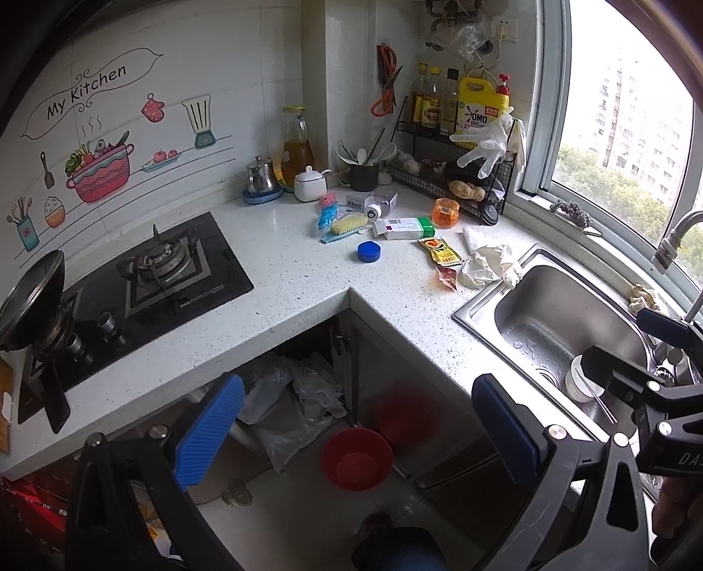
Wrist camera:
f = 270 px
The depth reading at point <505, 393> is 8.4cm.
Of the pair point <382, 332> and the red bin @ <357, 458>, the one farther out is the red bin @ <357, 458>.
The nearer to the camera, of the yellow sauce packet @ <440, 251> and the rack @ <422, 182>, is the yellow sauce packet.
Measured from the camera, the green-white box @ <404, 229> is 55.8cm away.
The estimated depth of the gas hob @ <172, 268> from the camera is 46.7cm.
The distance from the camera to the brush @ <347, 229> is 56.4cm.
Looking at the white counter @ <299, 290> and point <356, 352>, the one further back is point <356, 352>.
